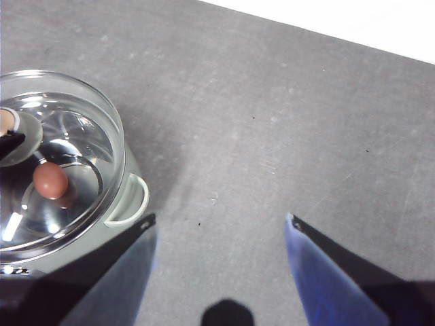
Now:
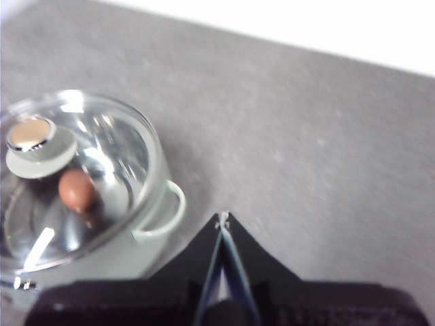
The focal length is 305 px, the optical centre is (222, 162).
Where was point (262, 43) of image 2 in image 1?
[220, 12]
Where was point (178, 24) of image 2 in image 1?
out of view
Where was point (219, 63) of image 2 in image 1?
[179, 36]
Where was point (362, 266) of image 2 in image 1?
hidden
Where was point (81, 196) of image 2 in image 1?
[54, 187]
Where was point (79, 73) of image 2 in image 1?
[35, 50]
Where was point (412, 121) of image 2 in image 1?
[355, 96]
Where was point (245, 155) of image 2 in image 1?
[204, 135]
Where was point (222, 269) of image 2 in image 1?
on the gripper
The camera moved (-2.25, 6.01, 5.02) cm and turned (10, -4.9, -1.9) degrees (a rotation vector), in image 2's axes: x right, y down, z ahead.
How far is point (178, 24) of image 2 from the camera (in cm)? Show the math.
Match in image 1: out of view, so can't triangulate
Depth: about 77.7 cm
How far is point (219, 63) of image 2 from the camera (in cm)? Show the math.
Match in image 1: (179, 36)
Lens distortion: small
With the camera's turn undone = (179, 36) rotated by (-10, 4.9, 1.9) degrees = (210, 95)
Disparity in y = 95 - 63 = 32 px
Pixels from centre = 95 - 162 = -67 px
Depth = (focal length * move down - pixels from centre * move ahead) / disparity = (305 * 6.01 - (-67) * 5.02) / 32 = (1833.05 - (-336.34)) / 32 = 2169.39 / 32 = 67.8 cm
